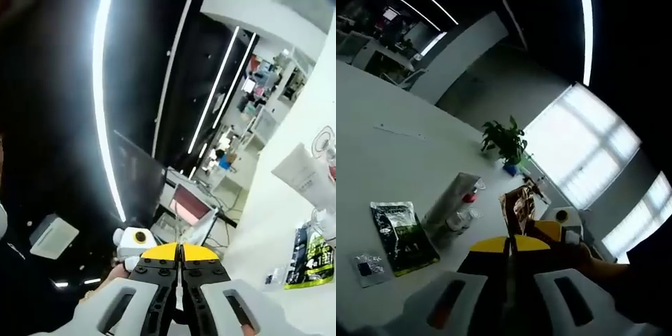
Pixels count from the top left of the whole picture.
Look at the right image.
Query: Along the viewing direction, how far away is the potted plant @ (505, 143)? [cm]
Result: about 108.1 centimetres
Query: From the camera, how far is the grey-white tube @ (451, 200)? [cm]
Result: about 26.7 centimetres
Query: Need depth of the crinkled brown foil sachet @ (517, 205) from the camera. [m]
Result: about 0.129 metres
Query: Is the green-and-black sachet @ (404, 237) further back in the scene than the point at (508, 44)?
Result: no
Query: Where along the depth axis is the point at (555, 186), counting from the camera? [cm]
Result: about 239.0 centimetres
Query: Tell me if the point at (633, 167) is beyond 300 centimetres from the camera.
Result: no
